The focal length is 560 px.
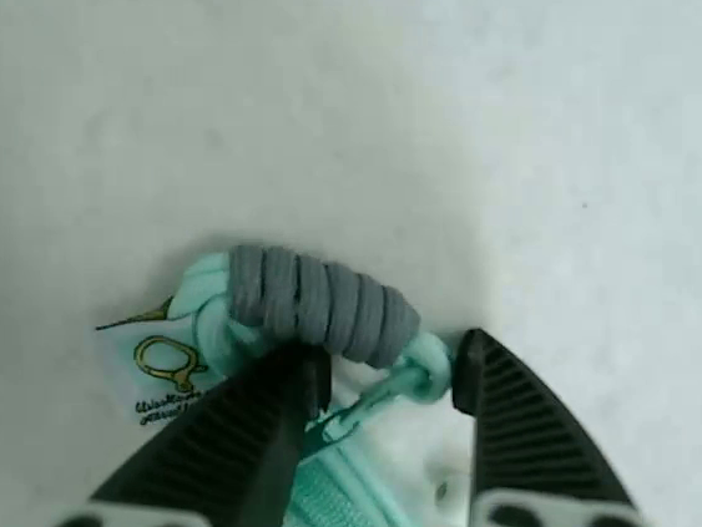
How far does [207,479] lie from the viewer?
0.285ft

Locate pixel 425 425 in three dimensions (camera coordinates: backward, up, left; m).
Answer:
(-0.135, -0.039, -0.018)

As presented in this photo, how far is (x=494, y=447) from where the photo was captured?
90 millimetres

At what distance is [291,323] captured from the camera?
0.379 ft

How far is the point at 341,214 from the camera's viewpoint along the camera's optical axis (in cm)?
12.4

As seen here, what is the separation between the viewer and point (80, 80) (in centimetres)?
11.5

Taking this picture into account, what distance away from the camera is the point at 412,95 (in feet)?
0.371

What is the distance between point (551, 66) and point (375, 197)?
1.72 inches

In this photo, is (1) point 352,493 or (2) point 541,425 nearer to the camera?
(2) point 541,425

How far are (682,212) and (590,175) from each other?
24mm

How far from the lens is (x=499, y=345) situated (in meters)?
0.116

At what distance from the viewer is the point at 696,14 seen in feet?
0.360

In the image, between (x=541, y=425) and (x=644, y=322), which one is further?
(x=644, y=322)

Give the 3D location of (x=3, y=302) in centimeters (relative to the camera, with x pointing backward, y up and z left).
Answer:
(-13.1, -0.9, 8.0)

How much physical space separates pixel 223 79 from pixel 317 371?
6.3 centimetres

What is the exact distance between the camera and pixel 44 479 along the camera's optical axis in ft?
0.491

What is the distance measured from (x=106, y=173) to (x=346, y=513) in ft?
0.323

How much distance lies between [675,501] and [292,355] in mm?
113

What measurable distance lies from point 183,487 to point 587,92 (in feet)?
0.342

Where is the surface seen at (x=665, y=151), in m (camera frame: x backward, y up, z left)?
(-0.119, 0.024, -0.066)
